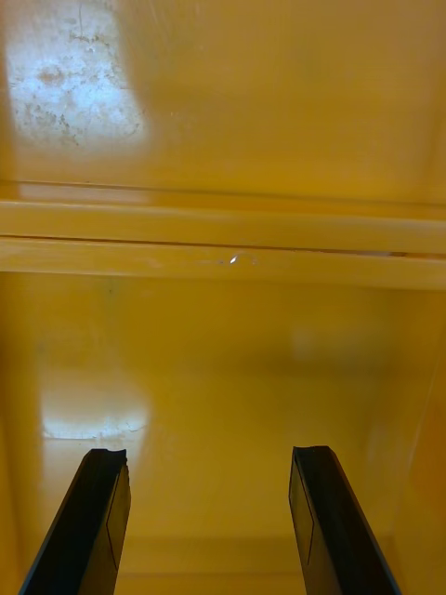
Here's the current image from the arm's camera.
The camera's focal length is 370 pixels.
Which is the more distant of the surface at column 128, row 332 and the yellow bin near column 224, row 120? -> the surface at column 128, row 332
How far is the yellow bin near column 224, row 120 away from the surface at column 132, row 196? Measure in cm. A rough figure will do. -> 7 cm
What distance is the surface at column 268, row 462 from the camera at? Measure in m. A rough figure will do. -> 0.27 m
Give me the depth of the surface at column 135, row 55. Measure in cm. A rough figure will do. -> 19 cm
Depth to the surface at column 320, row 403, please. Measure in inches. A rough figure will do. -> 10 in
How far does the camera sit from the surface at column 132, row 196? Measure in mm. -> 205 mm
